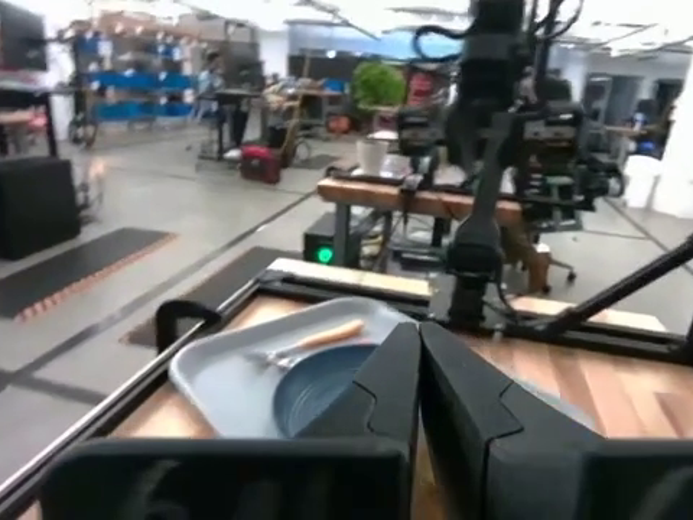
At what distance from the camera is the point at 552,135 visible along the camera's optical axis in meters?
0.452

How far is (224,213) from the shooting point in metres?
4.333

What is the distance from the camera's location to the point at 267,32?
5.610 metres

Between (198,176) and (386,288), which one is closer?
(386,288)

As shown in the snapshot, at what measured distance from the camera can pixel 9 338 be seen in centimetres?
224.1

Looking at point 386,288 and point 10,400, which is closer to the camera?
point 386,288

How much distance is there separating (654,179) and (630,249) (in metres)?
1.486

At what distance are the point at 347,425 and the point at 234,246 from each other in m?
3.595

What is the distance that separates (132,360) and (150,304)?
1.796 ft

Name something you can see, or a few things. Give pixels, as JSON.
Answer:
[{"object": "orange handle", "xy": [311, 343]}]

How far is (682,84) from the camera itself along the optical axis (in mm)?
4499

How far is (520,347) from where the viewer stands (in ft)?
2.382

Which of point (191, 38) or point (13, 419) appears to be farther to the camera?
point (191, 38)

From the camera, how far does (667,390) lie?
627 mm

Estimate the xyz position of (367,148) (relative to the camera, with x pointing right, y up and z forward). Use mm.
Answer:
(96, 496, 2080)

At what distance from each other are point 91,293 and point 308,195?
8.972ft

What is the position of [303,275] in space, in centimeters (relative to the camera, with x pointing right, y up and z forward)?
(-8.2, -3.0, 92.3)

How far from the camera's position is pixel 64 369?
6.711ft
